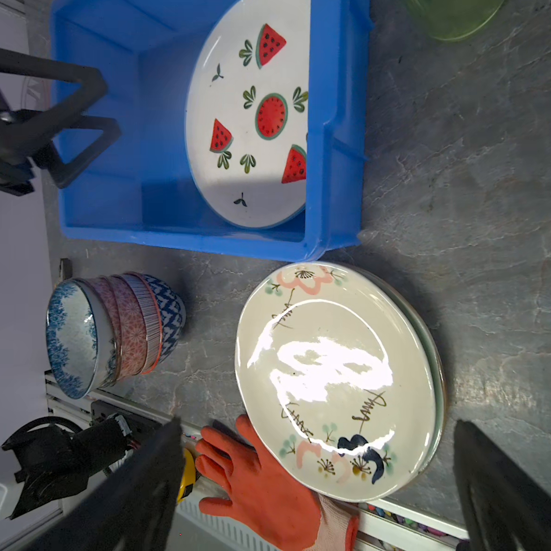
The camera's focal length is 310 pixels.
If you covered the half of the photo that does show the part of the blue patterned bowl at 80,339, which half would stay visible, right or left?
A: left
B: right
Answer: B
Would turning the camera left swing it toward or away from the blue patterned bowl at 80,339?
A: away from
B: toward
Answer: B
